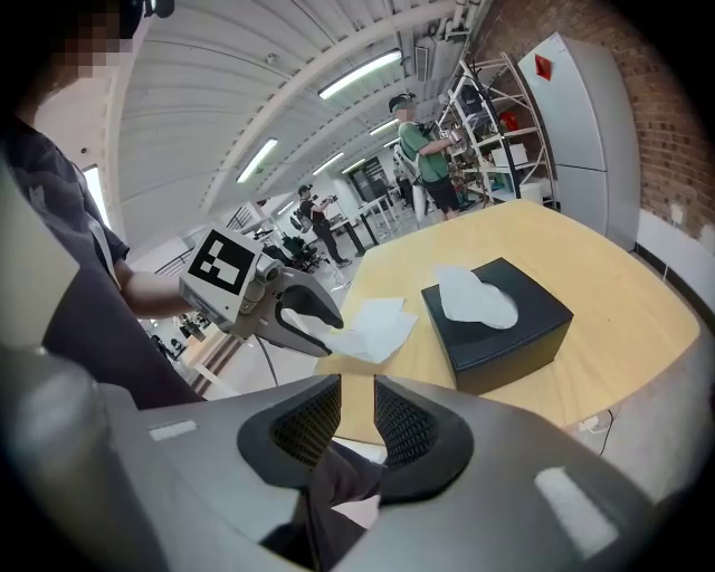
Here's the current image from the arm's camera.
between the surface at 396,276 and the surface at 501,292 which is further from camera
Answer:
The surface at 396,276
How far off is the surface at 240,280 from the surface at 248,342?
Answer:
Around 328.0 cm
how far away is the surface at 344,398 from the camera in this shot
Answer:
Around 21.1 cm
Tell me how far into the scene the surface at 248,342 sits, measured from the camera.
Answer:
Around 269.5 cm
How do the surface at 240,280 and the surface at 251,372 compare, which is closer to the camera?
Answer:
The surface at 240,280
how far the surface at 396,276 from the surface at 251,372
Answer:
Around 230.8 cm
6 cm: is the surface at 226,327 farther than that from the camera?
Answer:
Yes
How far from the surface at 344,398 is the surface at 501,292?
Answer:
Around 22.7 cm
